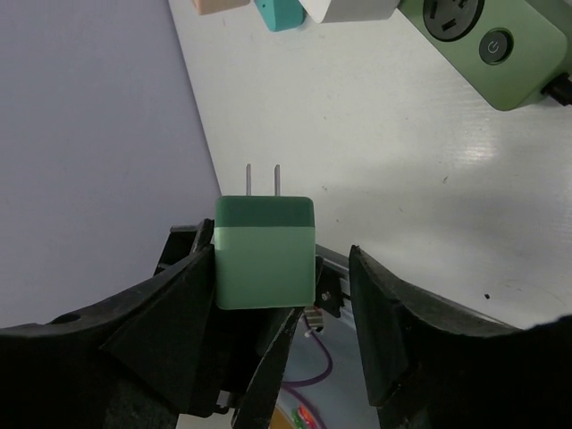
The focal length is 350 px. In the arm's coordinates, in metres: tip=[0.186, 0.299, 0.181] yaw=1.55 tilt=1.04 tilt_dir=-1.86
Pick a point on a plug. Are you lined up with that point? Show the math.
Plug: pixel (265, 254)
Going straight down, the gripper lands at: (515, 157)
Gap right in the image ≈ 0.005 m, ignoring height (the point only appears left of the landing spot because of the viewpoint)
Gap up in the image ≈ 0.009 m, ignoring height (the point only appears below the landing spot because of the viewpoint)
Image right, in the arm's axes = (cos(yaw), sin(yaw)) = (cos(1.55), sin(1.55)) = (0.021, 1.000)
Image up, in the arm's axes = (-sin(yaw), cos(yaw)) = (-1.000, 0.021)
Move = gap right * image right + gap up * image up = 0.005 * (0.021, 1.000) + 0.009 * (-1.000, 0.021) = (-0.009, 0.005) m
New position = tip + move = (0.186, 0.299) + (-0.009, 0.005) = (0.177, 0.304) m
Length of the move = sqrt((-0.009)^2 + 0.005^2) = 0.010 m
Lined up (within 0.02 m)? 0.010 < 0.02, so yes
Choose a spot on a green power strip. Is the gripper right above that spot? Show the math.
Green power strip: pixel (486, 45)
Going straight down, the gripper lands at: (515, 157)
Gap right in the image ≈ -0.021 m
Gap up in the image ≈ 0.065 m
Image right, in the arm's axes = (cos(yaw), sin(yaw)) = (cos(1.55), sin(1.55)) = (0.021, 1.000)
Image up, in the arm's axes = (-sin(yaw), cos(yaw)) = (-1.000, 0.021)
Move = gap right * image right + gap up * image up = -0.021 * (0.021, 1.000) + 0.065 * (-1.000, 0.021) = (-0.065, -0.020) m
New position = tip + move = (0.186, 0.299) + (-0.065, -0.020) = (0.121, 0.279) m
Length of the move = sqrt((-0.065)^2 + (-0.020)^2) = 0.068 m
Lined up (within 0.02 m)? 0.068 >= 0.02, so no
